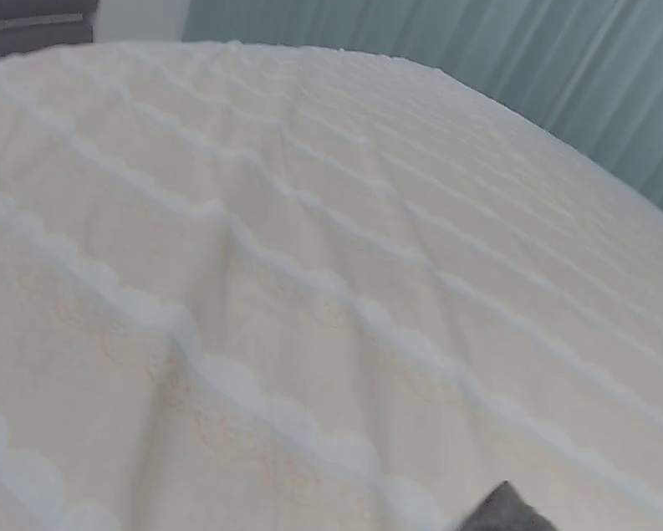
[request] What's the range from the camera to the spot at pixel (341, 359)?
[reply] Roughly 7.3 inches.
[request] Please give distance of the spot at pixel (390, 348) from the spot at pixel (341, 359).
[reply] Best guess: 1.1 inches.
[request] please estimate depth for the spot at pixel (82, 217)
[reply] It's about 8.5 inches away.
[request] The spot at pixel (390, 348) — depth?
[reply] 7.9 inches.
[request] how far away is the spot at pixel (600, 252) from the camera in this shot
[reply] Around 17.0 inches.
